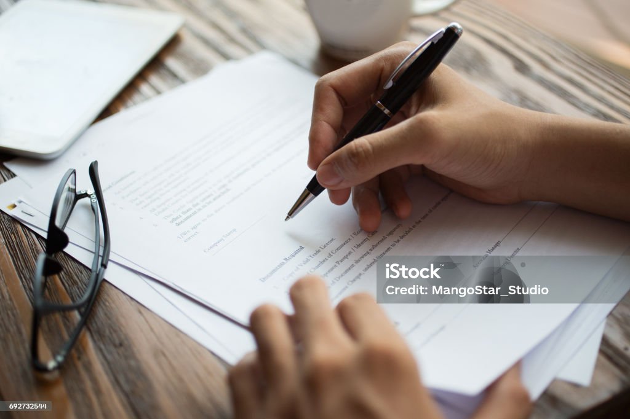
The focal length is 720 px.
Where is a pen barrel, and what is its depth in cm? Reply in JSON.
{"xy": [355, 133], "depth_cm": 38.6}
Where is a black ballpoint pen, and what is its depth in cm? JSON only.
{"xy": [392, 98], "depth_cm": 38.2}
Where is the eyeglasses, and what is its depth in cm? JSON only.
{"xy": [50, 266], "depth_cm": 34.7}
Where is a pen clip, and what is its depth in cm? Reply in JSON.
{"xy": [411, 55], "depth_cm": 39.0}
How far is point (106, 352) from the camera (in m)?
0.34
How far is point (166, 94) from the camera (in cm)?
49.2
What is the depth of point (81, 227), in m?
0.40
